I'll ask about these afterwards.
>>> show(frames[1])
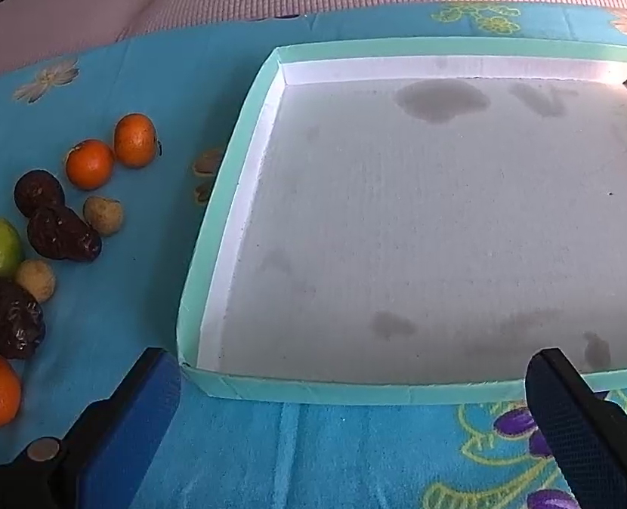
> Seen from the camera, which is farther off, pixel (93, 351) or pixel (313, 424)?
Pixel (93, 351).
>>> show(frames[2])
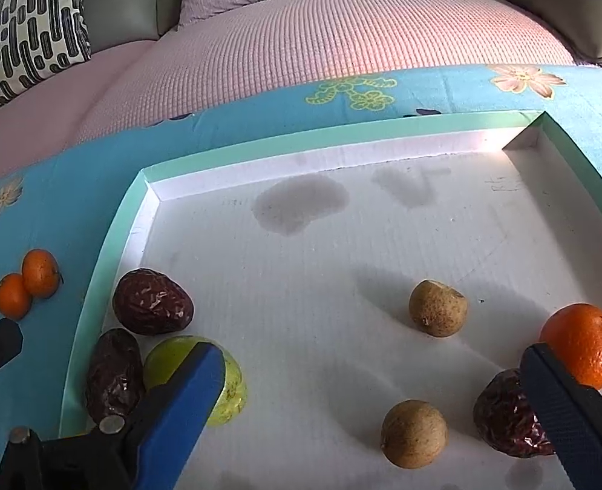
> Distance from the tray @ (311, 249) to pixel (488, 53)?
34.5 cm.
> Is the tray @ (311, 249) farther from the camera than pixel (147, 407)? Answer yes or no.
Yes.
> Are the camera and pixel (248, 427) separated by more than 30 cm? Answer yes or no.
No.
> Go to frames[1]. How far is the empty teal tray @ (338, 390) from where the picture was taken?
16.3 cm.
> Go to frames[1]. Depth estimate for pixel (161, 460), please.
17.6 cm.
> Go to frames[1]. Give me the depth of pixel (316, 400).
17.3 cm.
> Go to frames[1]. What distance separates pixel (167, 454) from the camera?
17.7 cm.
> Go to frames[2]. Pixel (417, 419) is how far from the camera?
11.6 cm.
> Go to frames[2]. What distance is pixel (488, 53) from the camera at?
35.5 cm.
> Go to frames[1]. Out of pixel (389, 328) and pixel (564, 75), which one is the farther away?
Pixel (564, 75).
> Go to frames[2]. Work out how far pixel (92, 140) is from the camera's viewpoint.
36.7 cm.
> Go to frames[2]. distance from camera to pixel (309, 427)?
14.5 cm.
